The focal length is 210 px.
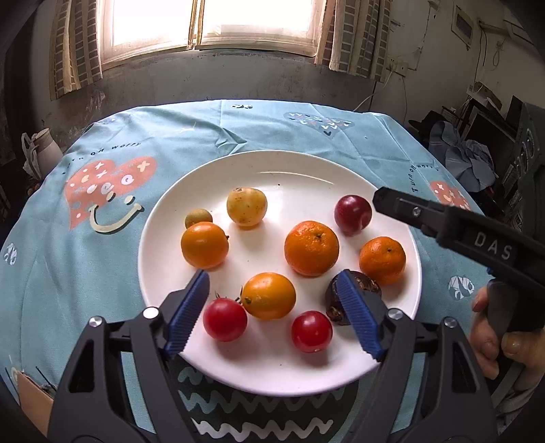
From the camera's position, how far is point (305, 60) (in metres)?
0.767

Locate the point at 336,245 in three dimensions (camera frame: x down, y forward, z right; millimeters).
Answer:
(23, 160, 51)

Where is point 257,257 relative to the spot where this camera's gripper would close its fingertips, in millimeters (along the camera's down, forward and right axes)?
(1, 54, -14)

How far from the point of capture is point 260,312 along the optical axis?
12.5 cm

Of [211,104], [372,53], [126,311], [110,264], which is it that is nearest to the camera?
[126,311]

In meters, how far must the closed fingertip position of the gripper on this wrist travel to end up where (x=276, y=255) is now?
0.057

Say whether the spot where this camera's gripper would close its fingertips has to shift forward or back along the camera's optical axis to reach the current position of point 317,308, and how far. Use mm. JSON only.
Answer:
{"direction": "forward", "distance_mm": 25}

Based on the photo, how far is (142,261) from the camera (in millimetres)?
138

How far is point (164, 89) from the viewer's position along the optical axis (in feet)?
2.458

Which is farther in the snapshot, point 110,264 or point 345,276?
point 110,264

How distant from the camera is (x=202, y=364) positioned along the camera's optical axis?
9.6 centimetres

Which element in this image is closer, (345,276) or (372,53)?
(345,276)

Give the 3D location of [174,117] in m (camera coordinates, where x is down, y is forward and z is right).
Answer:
(-0.211, 0.376, -0.209)

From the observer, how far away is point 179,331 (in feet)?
0.231

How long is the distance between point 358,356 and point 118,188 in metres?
0.297

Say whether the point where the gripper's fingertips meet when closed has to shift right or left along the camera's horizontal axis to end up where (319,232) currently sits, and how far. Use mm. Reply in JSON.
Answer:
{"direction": "right", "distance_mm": 36}

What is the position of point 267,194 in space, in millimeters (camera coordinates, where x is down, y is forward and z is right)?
(-25, 238, -6)

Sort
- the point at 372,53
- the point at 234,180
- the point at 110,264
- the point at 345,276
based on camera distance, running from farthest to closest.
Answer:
the point at 372,53
the point at 234,180
the point at 110,264
the point at 345,276

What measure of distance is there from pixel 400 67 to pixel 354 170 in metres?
1.092

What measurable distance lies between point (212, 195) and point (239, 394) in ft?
0.630

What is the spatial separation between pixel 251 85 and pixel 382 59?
624 millimetres

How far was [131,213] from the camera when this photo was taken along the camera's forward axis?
190mm

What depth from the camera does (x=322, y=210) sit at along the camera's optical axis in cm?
22.9

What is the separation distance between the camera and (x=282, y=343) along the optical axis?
0.133 metres

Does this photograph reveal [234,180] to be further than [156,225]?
Yes

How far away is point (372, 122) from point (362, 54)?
47.3 centimetres
